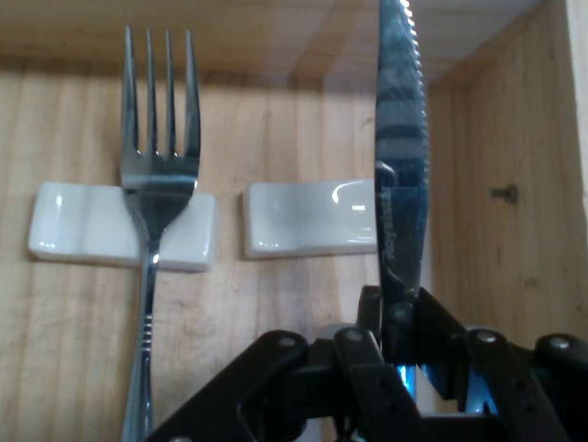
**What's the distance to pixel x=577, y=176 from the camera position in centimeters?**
19.2 cm

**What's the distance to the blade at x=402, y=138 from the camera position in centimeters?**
16.3 cm

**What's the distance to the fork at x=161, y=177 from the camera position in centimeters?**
24.4 cm

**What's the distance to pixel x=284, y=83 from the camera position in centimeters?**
28.6 cm

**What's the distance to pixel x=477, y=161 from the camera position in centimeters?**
26.7 cm

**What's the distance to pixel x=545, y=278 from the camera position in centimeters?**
20.9 cm

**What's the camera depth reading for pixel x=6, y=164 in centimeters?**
26.1 cm

